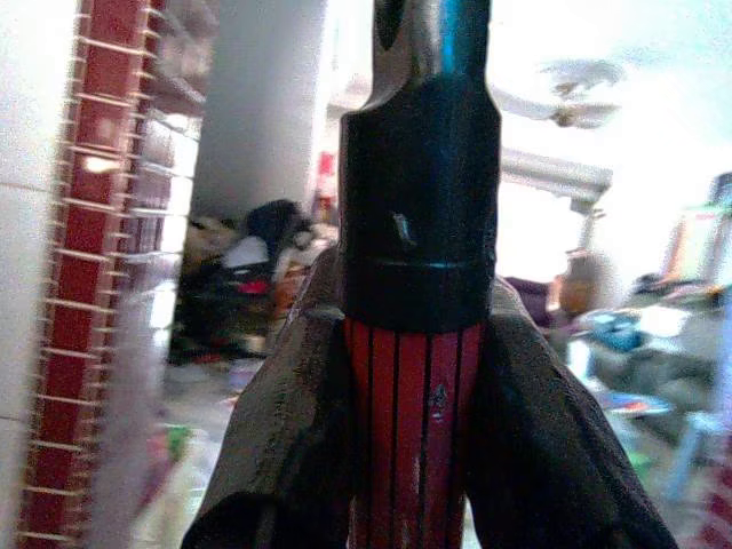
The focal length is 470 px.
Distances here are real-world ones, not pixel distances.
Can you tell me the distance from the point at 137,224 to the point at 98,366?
0.138 m

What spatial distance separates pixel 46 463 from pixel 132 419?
8.0 cm

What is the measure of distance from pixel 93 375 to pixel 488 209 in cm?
47.6

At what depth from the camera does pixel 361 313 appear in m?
0.064

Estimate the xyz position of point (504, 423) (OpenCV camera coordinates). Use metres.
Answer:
(0.018, 0.019, 0.060)

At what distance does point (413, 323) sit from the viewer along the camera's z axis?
6.2 centimetres

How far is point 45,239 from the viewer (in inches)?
16.57

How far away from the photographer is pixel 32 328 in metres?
0.429

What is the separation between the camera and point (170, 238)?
52.5cm

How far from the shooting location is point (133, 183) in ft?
1.403

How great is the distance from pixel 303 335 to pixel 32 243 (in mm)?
464

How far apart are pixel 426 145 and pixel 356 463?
0.156ft

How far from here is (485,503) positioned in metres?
0.064

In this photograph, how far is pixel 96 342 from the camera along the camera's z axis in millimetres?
432

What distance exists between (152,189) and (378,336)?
0.463m

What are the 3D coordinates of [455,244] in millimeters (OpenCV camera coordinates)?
(11, -4, 60)

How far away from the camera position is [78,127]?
0.415 m

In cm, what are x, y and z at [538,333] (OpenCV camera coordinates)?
(2.6, 0.9, 7.1)

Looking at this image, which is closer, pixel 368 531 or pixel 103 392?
pixel 368 531

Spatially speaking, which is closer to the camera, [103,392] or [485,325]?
[485,325]

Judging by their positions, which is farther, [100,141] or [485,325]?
[100,141]
